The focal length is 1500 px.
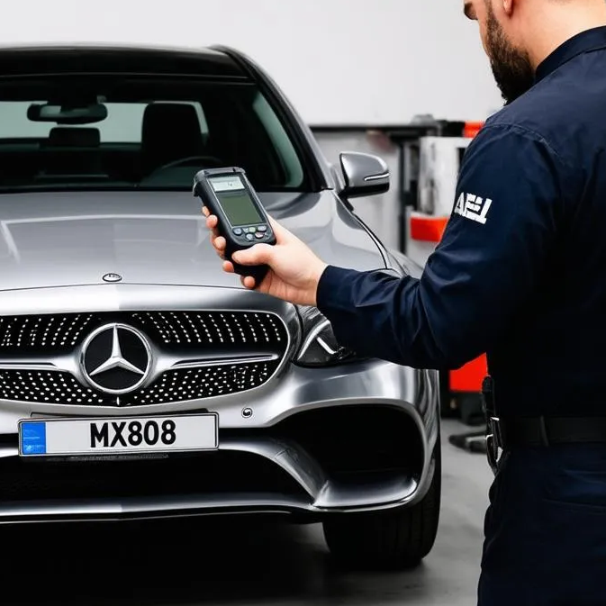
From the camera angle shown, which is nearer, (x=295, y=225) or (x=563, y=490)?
(x=563, y=490)

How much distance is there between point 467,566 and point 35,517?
1.28m

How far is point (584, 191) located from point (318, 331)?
5.86ft

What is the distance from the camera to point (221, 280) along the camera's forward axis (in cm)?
340

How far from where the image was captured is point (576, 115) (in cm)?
169

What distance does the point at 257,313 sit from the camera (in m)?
3.39

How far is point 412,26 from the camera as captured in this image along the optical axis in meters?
8.65

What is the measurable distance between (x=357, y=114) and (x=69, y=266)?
17.7 ft

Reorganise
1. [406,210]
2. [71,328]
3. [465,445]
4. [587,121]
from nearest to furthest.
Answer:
[587,121] < [71,328] < [465,445] < [406,210]

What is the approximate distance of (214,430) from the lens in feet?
10.9

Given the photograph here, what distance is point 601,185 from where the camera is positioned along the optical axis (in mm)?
1682

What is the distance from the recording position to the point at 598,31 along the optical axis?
177cm

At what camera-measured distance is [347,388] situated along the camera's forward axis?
3.41 meters

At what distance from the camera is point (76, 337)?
3.31 m

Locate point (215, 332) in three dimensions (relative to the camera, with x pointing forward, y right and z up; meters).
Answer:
(3.38, -0.20, -0.07)

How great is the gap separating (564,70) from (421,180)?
5810 mm

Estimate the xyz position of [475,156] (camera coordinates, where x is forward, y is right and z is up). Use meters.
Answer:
(1.71, 0.20, 0.17)

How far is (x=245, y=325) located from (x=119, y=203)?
0.71 metres

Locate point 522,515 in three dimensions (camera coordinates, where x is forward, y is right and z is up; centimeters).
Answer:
(179, 26, -25)

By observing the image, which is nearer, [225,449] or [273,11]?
[225,449]

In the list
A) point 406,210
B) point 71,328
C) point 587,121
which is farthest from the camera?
point 406,210

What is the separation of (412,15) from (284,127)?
441cm

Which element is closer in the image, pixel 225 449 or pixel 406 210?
pixel 225 449
